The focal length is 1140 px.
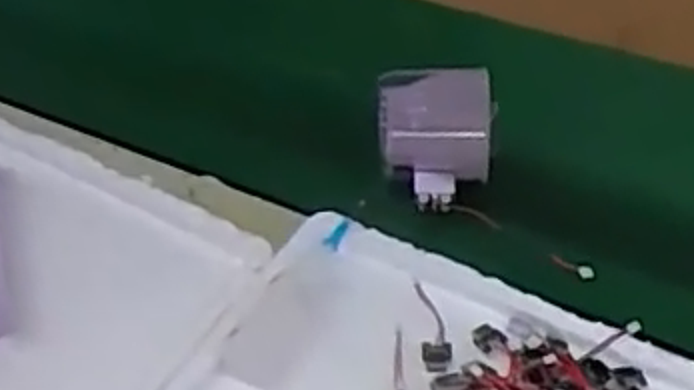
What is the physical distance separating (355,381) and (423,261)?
0.229 ft

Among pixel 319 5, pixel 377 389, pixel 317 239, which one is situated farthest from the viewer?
pixel 319 5

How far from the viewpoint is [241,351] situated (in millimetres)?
479

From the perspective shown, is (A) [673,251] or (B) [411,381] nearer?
(B) [411,381]

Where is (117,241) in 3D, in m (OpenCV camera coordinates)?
(-0.109, 0.022, 0.540)

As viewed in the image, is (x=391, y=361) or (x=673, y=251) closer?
(x=391, y=361)

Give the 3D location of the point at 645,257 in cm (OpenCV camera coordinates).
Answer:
(14.0, 2.9, 53.2)

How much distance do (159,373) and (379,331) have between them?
3.71 inches

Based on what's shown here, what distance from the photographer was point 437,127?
55.8 cm

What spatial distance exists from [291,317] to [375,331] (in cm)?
3.6

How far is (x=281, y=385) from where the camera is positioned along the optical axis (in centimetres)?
47.3

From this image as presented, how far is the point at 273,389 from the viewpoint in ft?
1.551

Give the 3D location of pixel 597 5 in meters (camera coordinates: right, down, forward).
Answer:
(0.088, -0.067, 0.402)

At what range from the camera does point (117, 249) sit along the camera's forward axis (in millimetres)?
537

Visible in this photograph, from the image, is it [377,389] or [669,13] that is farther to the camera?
[377,389]

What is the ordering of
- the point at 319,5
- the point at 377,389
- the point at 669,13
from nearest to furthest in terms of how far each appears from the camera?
the point at 669,13 < the point at 377,389 < the point at 319,5

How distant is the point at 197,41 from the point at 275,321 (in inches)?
10.23

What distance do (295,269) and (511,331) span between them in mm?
97

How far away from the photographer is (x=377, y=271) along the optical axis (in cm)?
51.1

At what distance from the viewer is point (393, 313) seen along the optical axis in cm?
49.0

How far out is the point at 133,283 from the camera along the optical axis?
522 millimetres

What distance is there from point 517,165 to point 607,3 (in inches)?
7.72

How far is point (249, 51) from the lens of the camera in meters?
0.677
